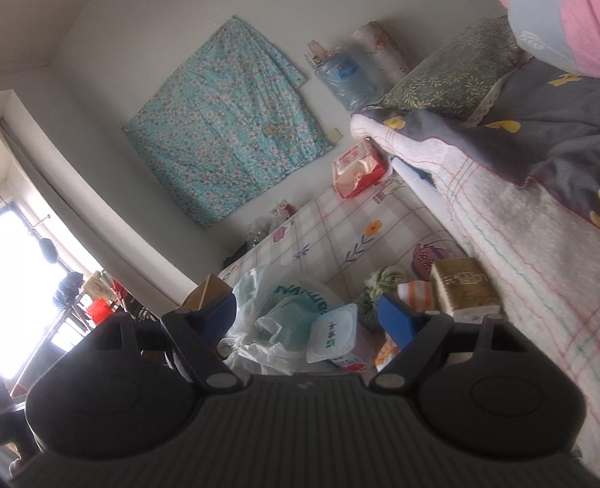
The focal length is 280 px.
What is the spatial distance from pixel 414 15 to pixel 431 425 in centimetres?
256.8

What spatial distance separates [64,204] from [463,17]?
365.7cm

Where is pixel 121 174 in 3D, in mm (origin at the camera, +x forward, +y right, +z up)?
(2018, -1499, 567)

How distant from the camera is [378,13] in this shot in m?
1.592

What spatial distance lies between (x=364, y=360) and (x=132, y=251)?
6.918 feet

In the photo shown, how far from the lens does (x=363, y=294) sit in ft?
1.315

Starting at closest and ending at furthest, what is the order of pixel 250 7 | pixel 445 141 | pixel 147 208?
1. pixel 445 141
2. pixel 250 7
3. pixel 147 208

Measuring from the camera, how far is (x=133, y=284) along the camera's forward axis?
6.354ft

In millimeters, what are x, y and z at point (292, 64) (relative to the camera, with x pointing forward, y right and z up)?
(1771, -62, 1285)

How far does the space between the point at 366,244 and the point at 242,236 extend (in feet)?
7.148

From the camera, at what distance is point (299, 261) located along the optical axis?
0.666 meters

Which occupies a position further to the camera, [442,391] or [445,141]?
[445,141]

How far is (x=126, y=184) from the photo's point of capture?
2013mm

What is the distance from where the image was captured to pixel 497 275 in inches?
9.40

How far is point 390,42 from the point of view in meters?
1.656

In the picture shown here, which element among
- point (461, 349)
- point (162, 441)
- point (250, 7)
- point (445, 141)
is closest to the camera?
point (162, 441)

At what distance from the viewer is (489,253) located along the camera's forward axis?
254 millimetres

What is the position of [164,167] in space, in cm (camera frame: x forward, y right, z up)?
(225.3, -119.0, 66.3)

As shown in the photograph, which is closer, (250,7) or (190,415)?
(190,415)

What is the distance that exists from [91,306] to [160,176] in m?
1.528

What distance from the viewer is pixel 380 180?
2.068 feet

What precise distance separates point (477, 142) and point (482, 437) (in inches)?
15.58

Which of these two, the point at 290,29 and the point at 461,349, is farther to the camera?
the point at 290,29
